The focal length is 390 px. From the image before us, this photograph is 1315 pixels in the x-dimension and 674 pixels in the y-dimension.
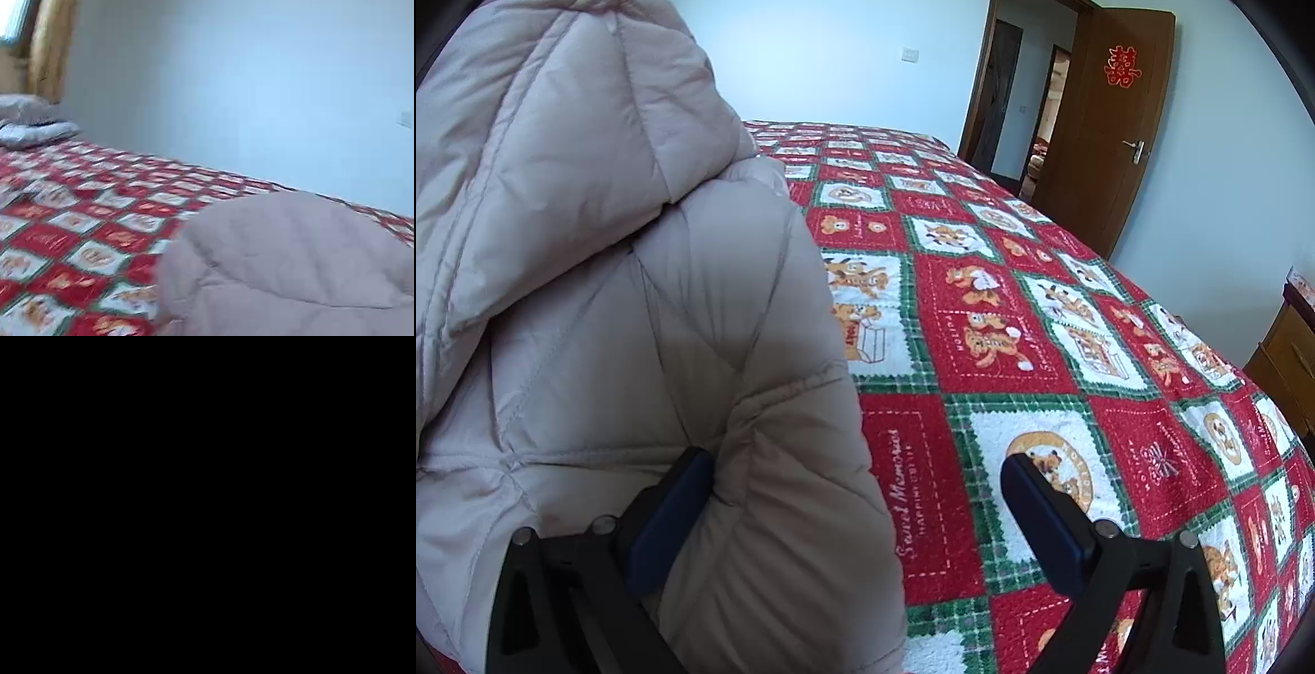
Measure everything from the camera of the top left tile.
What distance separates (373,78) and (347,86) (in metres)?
0.17

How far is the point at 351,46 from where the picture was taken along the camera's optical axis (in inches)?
84.06

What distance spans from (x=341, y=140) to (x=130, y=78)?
4.427 feet

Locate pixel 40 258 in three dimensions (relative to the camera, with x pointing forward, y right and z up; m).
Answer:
(0.518, -0.247, -0.115)

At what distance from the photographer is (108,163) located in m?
1.26

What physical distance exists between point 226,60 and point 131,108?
63.8 cm

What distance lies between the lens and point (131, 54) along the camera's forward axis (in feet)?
7.71

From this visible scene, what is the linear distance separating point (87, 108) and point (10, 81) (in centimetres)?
84.0

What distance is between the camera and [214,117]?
2324 millimetres

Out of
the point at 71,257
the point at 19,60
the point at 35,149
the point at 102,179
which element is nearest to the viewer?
the point at 71,257

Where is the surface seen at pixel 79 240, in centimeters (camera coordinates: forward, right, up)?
(60.2, -21.0, -10.6)

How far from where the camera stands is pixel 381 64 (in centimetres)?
211.5

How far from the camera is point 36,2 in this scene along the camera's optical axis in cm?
175.4

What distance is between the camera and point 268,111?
7.451 feet

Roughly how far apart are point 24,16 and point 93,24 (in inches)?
26.03

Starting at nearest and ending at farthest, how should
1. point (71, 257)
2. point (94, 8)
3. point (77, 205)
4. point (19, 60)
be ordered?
point (71, 257), point (77, 205), point (19, 60), point (94, 8)

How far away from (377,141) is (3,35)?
2.18m

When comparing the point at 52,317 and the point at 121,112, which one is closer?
the point at 52,317

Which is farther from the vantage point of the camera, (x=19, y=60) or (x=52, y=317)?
(x=19, y=60)

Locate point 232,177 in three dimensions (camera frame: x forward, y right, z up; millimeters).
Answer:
(1416, 92, -34)

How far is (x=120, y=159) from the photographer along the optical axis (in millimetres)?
1330

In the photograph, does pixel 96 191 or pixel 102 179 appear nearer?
pixel 96 191

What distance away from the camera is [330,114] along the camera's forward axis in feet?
7.26
